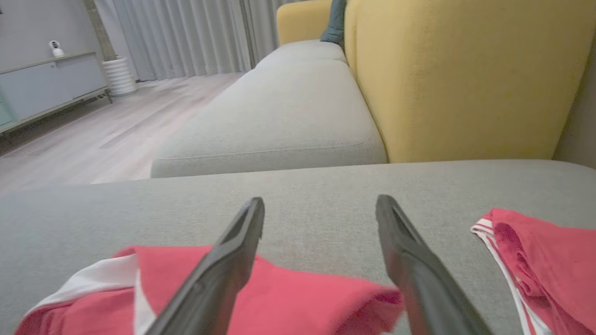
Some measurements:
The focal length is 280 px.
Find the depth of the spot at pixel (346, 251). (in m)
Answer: 0.265
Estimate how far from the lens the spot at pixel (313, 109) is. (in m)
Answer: 0.761
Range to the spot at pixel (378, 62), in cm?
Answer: 74.6
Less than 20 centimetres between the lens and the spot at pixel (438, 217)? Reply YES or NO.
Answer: NO
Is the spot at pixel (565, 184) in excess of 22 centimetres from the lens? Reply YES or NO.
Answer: YES
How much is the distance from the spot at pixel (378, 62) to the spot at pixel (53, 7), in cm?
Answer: 345.2
